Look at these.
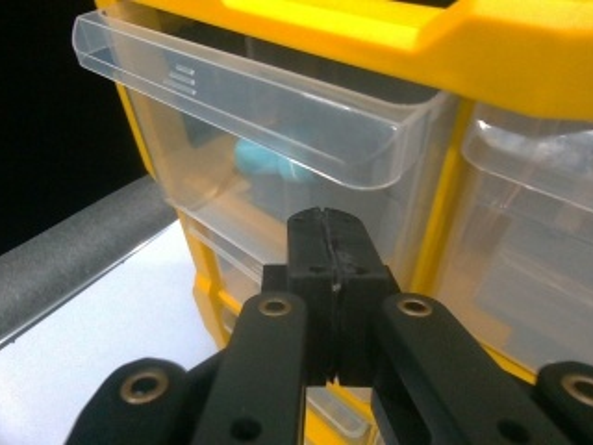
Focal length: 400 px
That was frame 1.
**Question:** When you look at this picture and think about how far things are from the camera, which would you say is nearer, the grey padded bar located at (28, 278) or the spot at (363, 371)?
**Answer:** the spot at (363, 371)

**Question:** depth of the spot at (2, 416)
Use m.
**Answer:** 0.324 metres

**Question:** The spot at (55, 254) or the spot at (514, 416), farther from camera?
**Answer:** the spot at (55, 254)

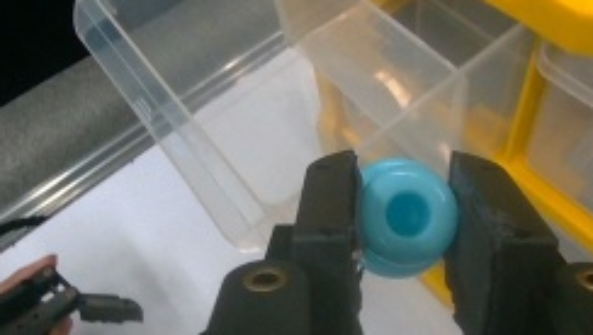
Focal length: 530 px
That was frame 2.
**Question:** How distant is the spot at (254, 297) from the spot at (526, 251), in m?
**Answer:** 0.038 metres

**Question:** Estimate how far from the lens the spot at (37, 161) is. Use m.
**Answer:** 1.423 metres

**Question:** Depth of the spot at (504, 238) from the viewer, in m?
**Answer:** 0.072 metres

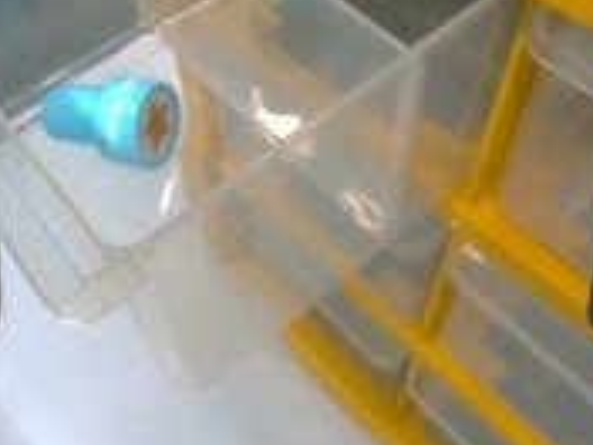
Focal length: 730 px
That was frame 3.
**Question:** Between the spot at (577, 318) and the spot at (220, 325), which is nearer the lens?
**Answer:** the spot at (220, 325)

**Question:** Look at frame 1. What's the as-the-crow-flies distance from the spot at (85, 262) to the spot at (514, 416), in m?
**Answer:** 1.425 metres

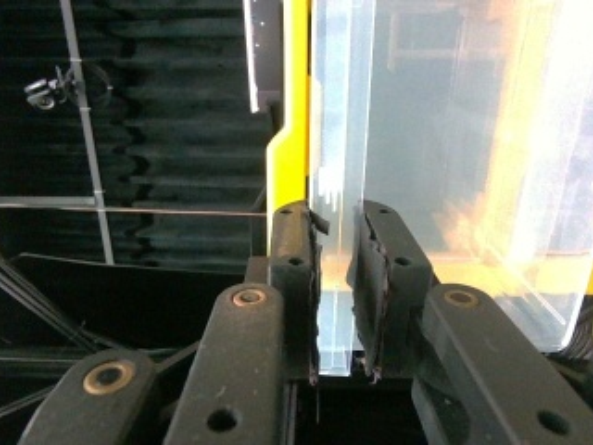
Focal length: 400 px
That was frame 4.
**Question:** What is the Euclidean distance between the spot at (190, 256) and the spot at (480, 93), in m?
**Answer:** 2.194 metres

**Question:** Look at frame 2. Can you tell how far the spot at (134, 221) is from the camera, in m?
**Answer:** 0.491 metres

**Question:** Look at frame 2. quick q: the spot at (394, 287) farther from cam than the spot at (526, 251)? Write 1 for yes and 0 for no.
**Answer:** 1

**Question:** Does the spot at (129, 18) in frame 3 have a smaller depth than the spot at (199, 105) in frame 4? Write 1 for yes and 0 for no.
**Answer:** 1

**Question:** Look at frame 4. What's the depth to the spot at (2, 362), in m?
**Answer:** 1.271 metres

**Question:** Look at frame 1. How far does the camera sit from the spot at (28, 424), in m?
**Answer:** 0.319 metres

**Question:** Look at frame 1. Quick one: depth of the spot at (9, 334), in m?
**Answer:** 1.114 metres

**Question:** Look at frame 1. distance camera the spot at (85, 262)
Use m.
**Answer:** 1.280 metres

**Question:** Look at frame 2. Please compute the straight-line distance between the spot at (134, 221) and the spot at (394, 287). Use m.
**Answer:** 0.241 metres

